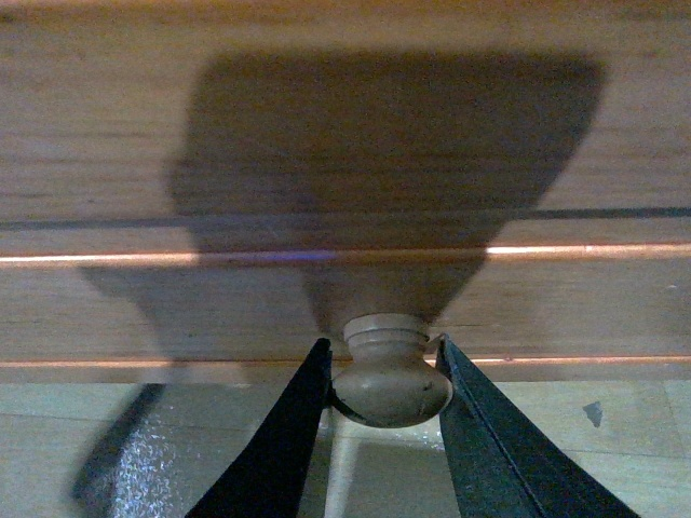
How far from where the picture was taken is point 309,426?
0.070 meters

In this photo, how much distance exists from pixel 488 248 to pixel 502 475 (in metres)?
0.035

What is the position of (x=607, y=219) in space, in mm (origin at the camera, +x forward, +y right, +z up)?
(64, 39, 7)

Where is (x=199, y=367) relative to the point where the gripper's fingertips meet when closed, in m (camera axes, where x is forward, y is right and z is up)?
(0.032, -0.054, -0.010)

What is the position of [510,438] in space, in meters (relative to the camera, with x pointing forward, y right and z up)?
(0.069, 0.027, -0.028)

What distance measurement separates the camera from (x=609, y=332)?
0.101 meters

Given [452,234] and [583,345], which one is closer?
[452,234]

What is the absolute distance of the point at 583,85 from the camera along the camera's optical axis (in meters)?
0.044

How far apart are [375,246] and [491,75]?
0.032 m

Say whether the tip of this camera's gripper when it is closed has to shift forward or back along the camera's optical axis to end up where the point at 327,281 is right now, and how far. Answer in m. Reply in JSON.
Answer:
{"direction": "back", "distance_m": 0.025}

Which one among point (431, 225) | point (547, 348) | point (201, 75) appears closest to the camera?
point (201, 75)

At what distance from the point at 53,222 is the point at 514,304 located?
8.2 cm

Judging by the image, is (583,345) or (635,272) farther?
(583,345)

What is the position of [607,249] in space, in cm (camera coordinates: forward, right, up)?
(7.0, 4.3, 0.3)

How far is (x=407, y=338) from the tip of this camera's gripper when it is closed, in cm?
1.6

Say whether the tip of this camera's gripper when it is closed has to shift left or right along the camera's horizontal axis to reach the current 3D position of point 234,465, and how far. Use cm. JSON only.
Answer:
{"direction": "left", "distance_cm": 2.5}

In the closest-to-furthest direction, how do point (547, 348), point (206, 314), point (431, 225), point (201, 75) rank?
1. point (201, 75)
2. point (431, 225)
3. point (206, 314)
4. point (547, 348)

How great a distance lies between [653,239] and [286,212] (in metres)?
0.058

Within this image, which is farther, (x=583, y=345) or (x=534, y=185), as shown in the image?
(x=583, y=345)

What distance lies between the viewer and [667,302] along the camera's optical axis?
3.35 inches

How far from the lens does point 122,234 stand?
6.8 centimetres

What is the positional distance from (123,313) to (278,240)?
0.047 meters

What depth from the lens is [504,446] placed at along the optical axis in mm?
67

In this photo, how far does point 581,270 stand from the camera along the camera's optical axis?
0.243 feet

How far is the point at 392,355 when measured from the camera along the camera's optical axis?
0.085 metres

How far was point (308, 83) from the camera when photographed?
0.045m

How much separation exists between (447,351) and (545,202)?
42 mm
